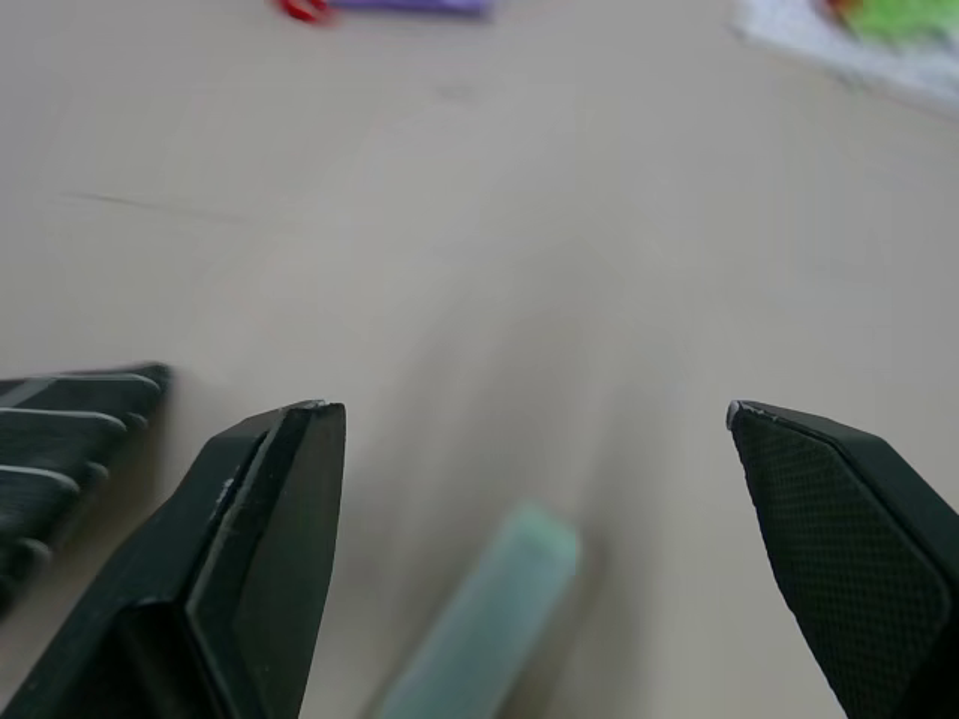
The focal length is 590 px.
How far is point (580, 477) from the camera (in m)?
0.194
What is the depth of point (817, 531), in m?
0.076
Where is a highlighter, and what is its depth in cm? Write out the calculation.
Position in the image: (489, 631)
Edges: (445, 603), (526, 660)
Size in the image = √((526 − 445)² + (660 − 603)²) = 99 px
True size ≈ 2.6 cm
Depth = focal length × true size ÷ size in the image = 590 × 2.6 ÷ 99 = 15.5 cm
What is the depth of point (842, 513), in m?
0.071
